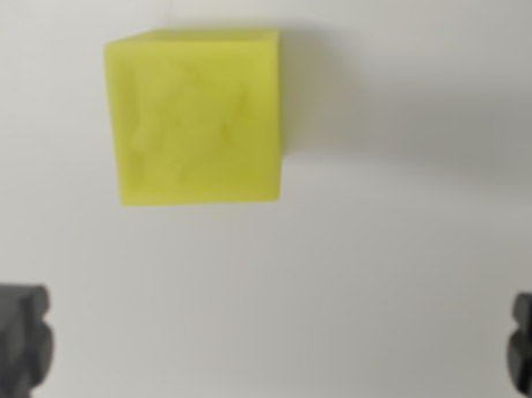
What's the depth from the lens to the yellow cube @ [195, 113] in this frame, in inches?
around 7.5 inches

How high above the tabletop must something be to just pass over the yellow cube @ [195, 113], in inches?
around 2.1 inches

